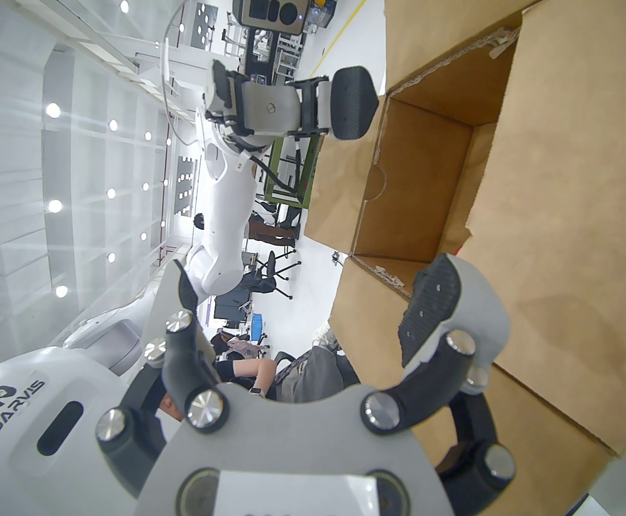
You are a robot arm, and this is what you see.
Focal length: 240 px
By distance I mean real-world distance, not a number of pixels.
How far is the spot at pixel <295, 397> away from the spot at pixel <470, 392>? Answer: 91.7 centimeters.
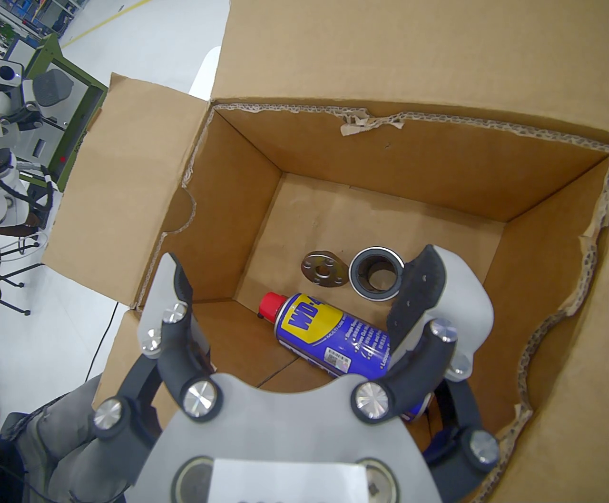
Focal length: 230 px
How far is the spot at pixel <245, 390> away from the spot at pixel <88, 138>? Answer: 31.0 centimeters.
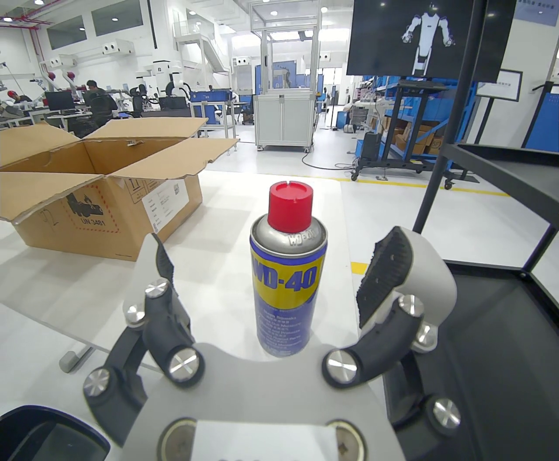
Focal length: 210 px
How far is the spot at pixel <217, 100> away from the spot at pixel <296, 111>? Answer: 129.6 centimeters.
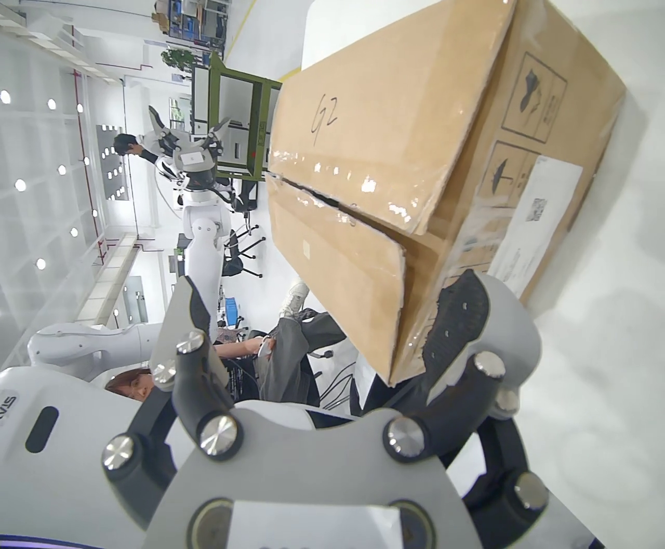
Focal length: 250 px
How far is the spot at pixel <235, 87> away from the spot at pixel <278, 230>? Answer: 183.8 centimeters.
